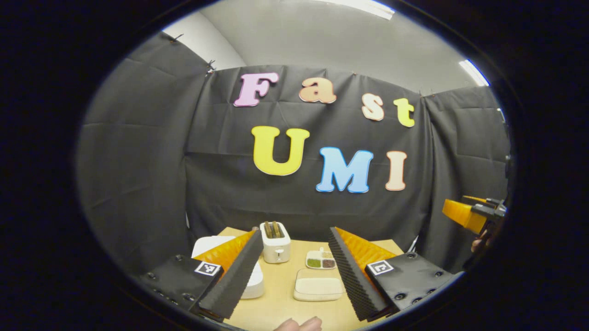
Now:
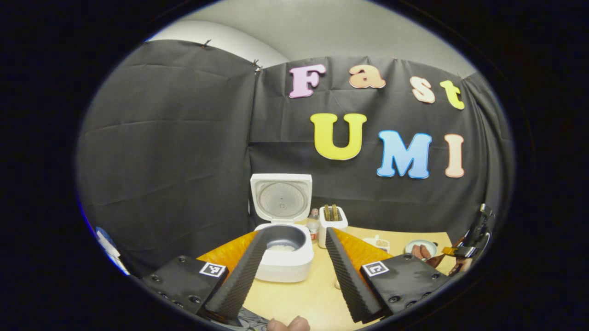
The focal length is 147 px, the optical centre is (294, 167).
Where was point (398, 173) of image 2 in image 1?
[337, 188]
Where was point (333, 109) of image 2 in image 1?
[277, 122]
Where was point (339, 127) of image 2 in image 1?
[280, 141]
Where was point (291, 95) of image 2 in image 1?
[235, 104]
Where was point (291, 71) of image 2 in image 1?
[243, 76]
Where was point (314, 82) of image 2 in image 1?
[262, 92]
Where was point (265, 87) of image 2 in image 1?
[212, 91]
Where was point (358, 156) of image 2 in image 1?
[297, 172]
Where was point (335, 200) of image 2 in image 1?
[275, 215]
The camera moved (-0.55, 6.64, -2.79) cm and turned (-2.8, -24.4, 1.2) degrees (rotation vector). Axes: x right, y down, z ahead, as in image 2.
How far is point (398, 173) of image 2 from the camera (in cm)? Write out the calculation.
Match in image 1: (337, 188)
Lens distortion: too large to triangulate
Depth ≈ 78.0 cm
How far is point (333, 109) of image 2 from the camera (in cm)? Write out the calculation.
Match in image 1: (277, 122)
Lens distortion: too large to triangulate
Depth ≈ 92.7 cm
